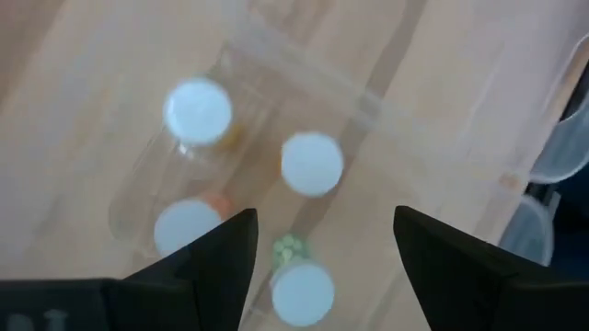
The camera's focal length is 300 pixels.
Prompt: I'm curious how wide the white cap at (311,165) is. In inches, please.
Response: approximately 1 in

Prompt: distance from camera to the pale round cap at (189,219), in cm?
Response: approximately 12 cm

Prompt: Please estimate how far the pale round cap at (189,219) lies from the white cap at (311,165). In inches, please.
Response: approximately 2 in

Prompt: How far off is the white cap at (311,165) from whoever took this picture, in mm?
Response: approximately 126 mm

